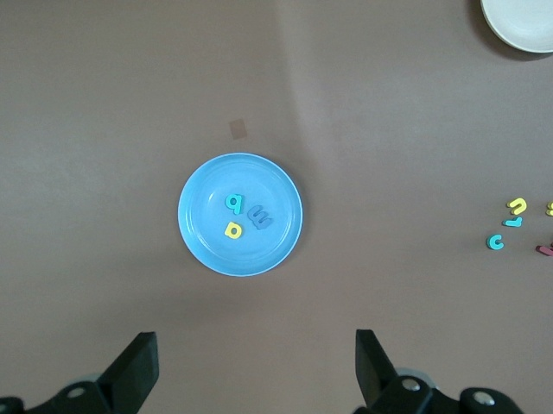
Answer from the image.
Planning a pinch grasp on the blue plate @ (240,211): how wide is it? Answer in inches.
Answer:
7.7 in
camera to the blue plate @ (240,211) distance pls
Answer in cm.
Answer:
54.8 cm
